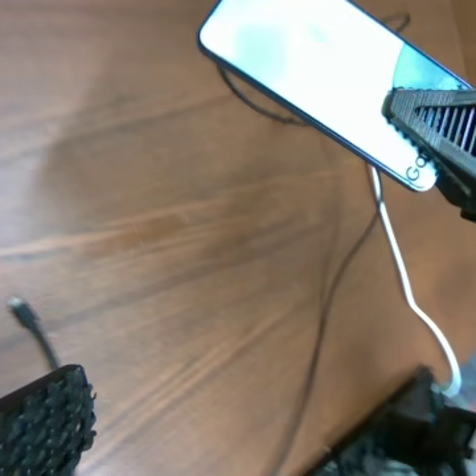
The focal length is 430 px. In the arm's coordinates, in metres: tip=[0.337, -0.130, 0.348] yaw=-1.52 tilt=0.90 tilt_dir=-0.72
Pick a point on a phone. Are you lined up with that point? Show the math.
Phone: at (308, 48)
Where the gripper would land if lowered straight down: (22, 319)
Gap right in the picture ≈ 0.087 m
Gap up in the picture ≈ 0.162 m
Picture right, in the arm's axes = (cos(yaw), sin(yaw)) = (cos(-1.52), sin(-1.52)) = (0.051, -0.999)
Picture up, in the arm's axes = (-sin(yaw), cos(yaw)) = (0.999, 0.051)
Move = gap right × picture right + gap up × picture up = 0.087 × (0.051, -0.999) + 0.162 × (0.999, 0.051) = (0.166, -0.079) m
Goal = tip + move = (0.337, -0.130) + (0.166, -0.079) = (0.503, -0.209) m
Distance to move = √(0.166² + (-0.079)²) = 0.184 m
Lined up (within 0.02 m)? 0.184 ≥ 0.02, so no
